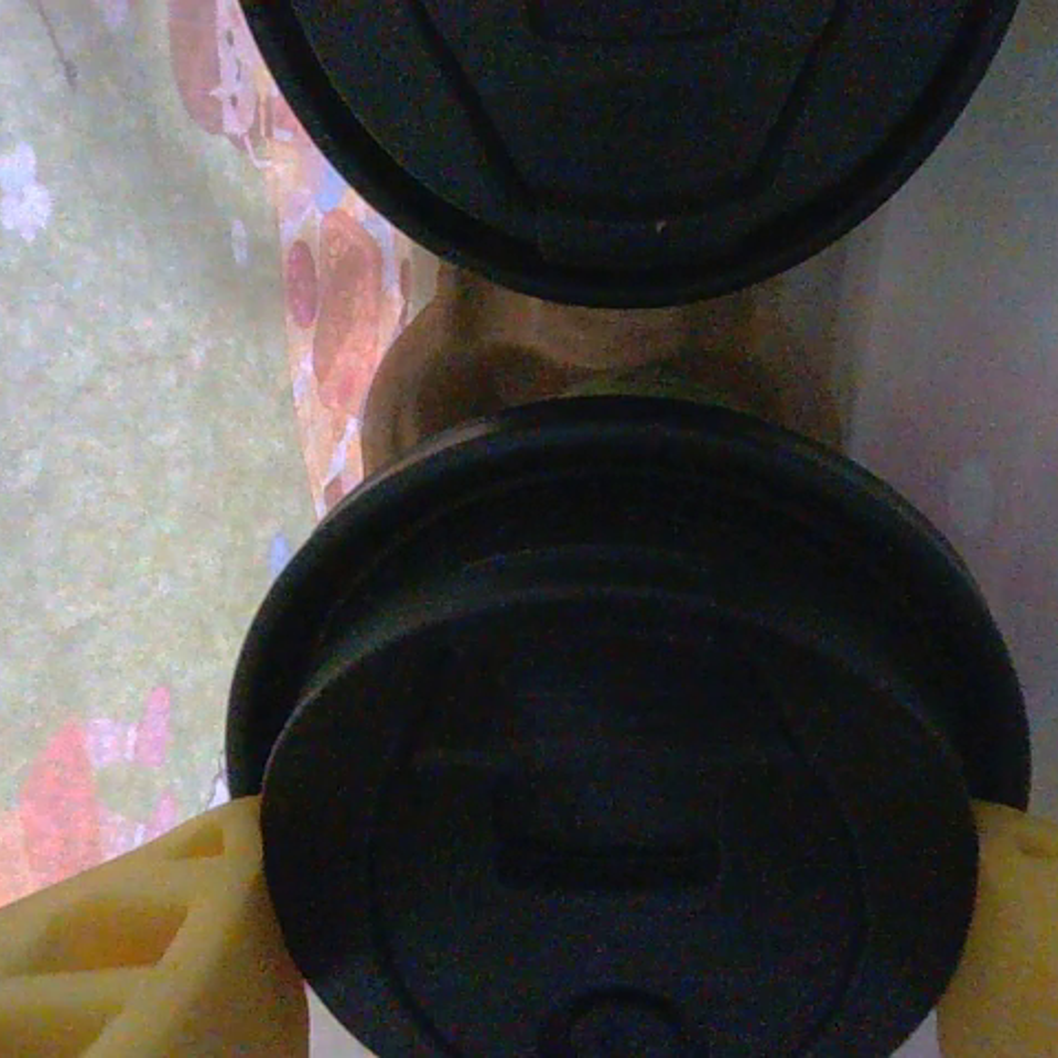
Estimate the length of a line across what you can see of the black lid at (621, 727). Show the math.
Real size ≈ 8.4 cm
Edges: (230, 727), (1023, 727)
Size in the image = 1023 - 230 = 793 px
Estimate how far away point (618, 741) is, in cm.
7.2
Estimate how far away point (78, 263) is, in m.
0.096
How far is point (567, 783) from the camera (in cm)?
7.4
